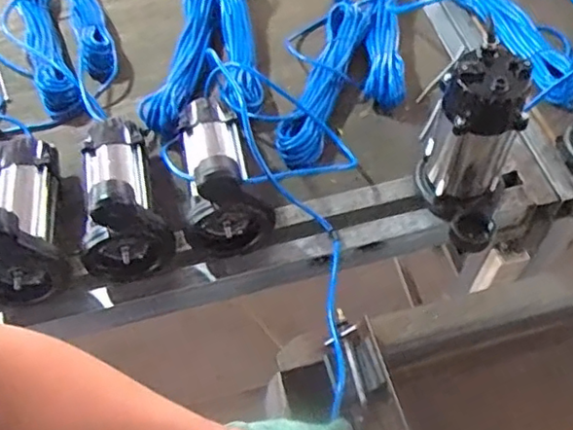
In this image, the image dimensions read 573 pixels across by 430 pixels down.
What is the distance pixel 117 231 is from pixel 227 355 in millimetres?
972

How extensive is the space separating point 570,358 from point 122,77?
33.84 inches

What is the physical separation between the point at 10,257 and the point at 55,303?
97mm

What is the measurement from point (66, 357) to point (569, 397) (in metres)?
0.680

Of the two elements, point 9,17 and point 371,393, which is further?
point 9,17

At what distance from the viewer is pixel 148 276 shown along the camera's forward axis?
0.837m

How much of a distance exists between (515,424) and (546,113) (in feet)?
1.569

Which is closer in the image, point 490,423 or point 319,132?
point 490,423

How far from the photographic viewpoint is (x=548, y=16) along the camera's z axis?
3.840 ft

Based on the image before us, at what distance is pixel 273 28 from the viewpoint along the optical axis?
1135 mm

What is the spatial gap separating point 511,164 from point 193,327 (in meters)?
1.051

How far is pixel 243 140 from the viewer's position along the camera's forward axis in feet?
3.071

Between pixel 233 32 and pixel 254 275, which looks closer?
pixel 254 275

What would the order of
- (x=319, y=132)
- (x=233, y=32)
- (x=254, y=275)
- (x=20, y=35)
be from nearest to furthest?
(x=254, y=275) → (x=319, y=132) → (x=233, y=32) → (x=20, y=35)

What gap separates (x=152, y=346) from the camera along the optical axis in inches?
65.83

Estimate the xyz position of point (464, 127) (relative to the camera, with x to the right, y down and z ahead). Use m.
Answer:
(0.216, -0.105, 0.728)

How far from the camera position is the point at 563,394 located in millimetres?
834

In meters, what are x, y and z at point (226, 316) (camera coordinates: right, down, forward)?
(-0.169, 0.285, 1.666)

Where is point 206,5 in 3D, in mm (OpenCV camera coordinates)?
(-145, -382, 1083)

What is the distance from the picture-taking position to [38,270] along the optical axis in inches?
31.92

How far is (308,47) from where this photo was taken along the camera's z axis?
1108 millimetres

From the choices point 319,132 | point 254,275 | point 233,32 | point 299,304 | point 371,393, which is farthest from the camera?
point 299,304

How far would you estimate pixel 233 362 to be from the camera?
5.393 feet
